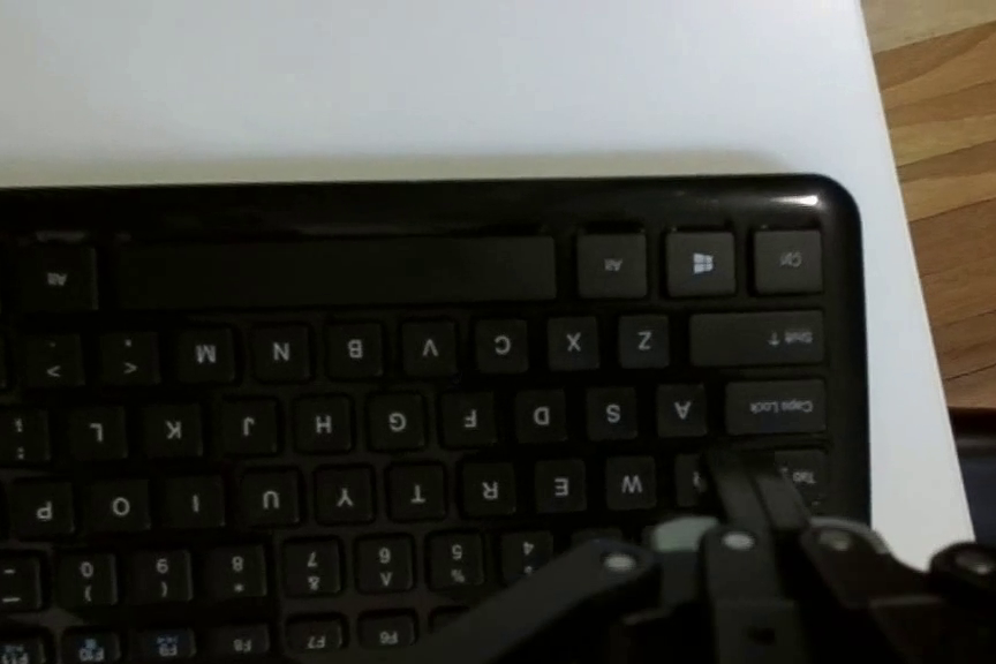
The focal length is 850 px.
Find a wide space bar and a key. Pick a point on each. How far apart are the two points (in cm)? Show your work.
Wide space bar: pixel (410, 269), depth ≈ 22.0 cm
Key: pixel (763, 338), depth ≈ 22.7 cm
Difference in the image plane ≈ 9.5 cm
Depth difference = 22.7 - 22.0 = 0.7 cm
Straight-line distance = sqrt(difference in the image plane^2 + depth difference^2) = sqrt(9.5^2 + 0.7^2) = 9.5 cm
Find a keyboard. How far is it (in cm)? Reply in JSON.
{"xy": [246, 413], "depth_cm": 21.9}
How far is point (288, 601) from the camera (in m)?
0.226
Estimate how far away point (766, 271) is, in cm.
22.6
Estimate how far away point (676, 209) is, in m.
0.226
